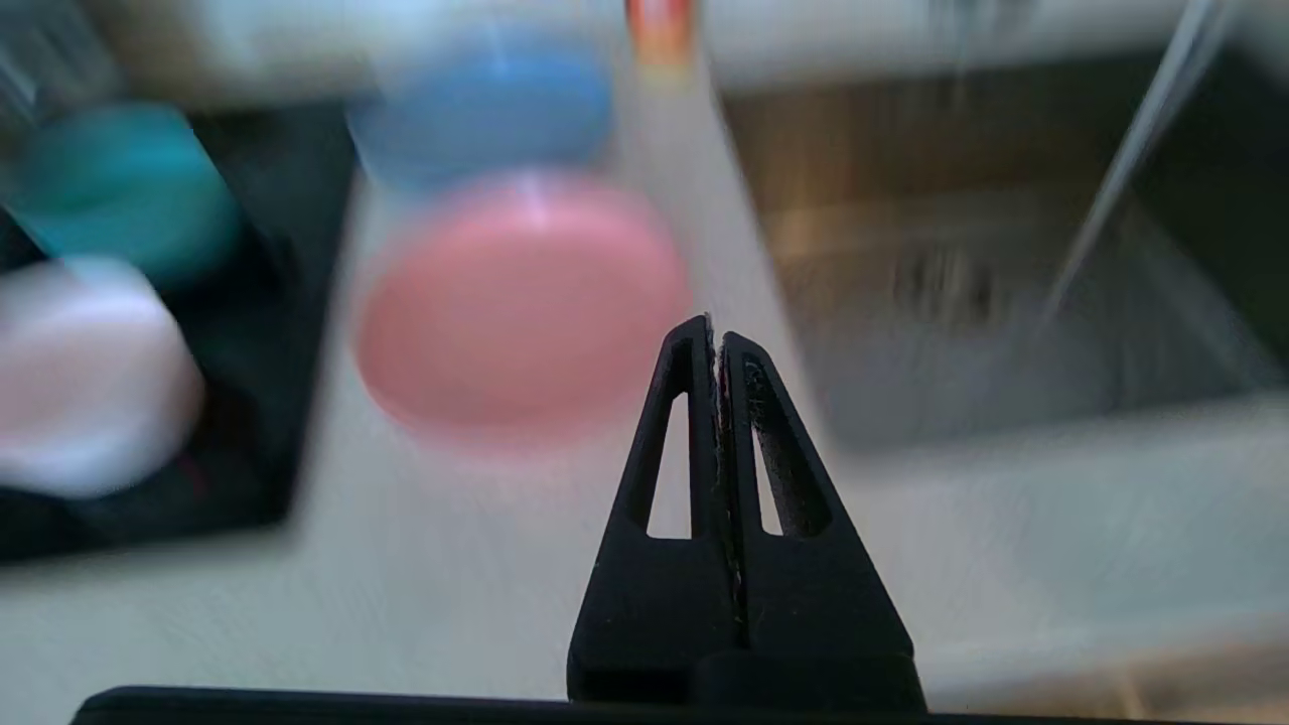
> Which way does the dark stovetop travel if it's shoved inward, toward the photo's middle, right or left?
right
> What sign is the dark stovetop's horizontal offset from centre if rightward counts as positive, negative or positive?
negative
